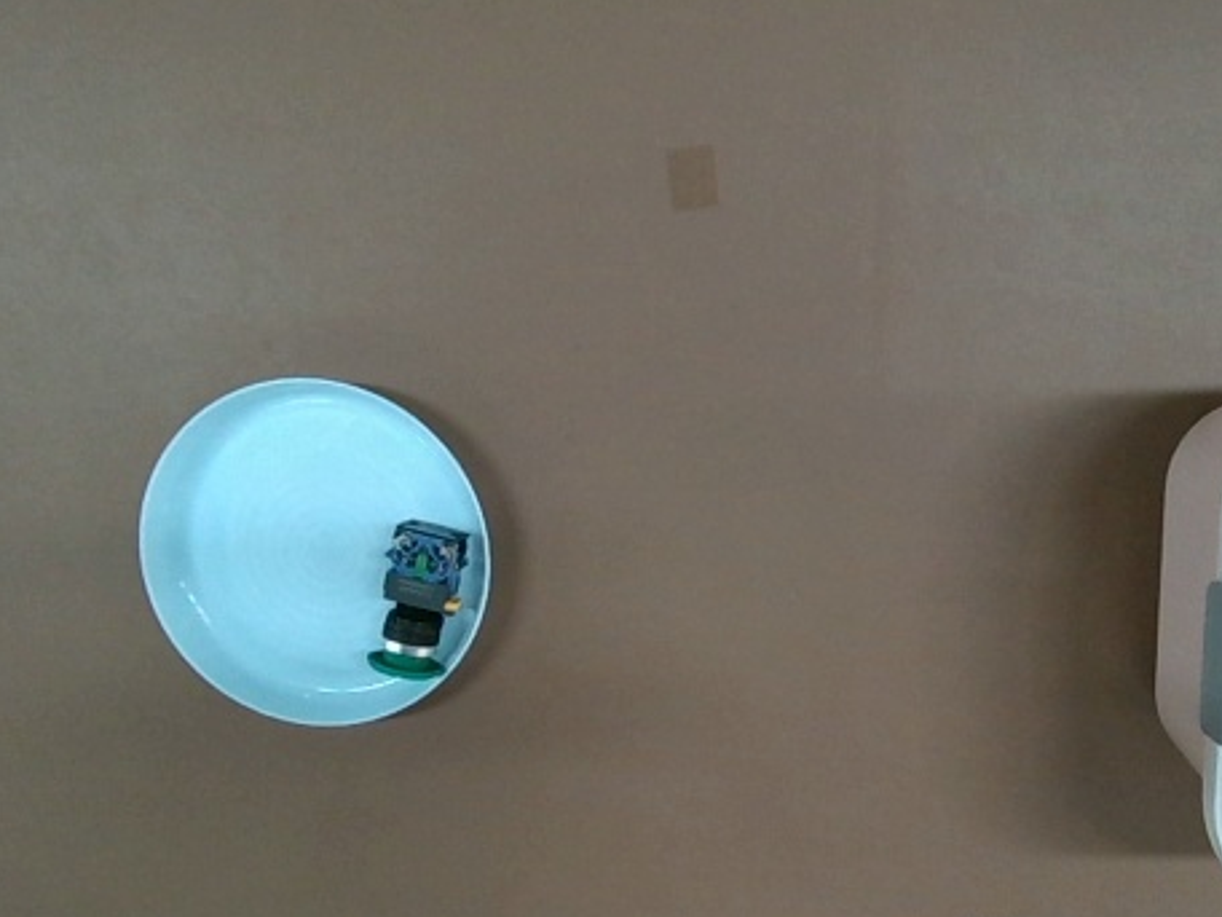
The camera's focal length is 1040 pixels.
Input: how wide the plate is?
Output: 7.4 in
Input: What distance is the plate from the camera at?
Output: 21.9 in
